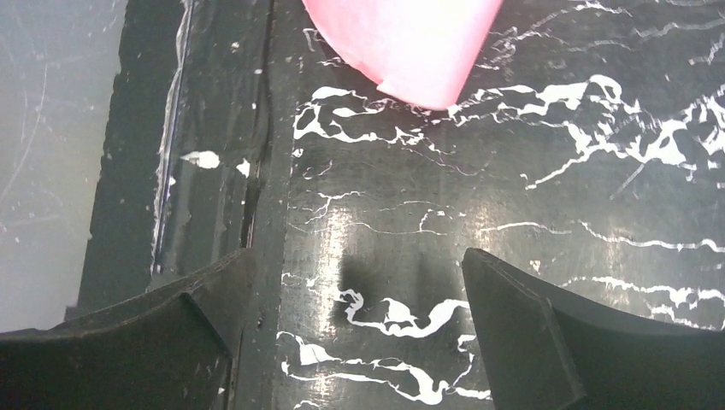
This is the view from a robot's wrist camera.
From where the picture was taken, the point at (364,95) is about 10 in away.
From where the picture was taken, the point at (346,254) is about 10 in away.
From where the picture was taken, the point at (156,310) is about 3 in away.
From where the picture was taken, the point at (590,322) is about 3 in away.
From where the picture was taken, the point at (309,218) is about 10 in away.
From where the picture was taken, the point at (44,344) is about 2 in away.
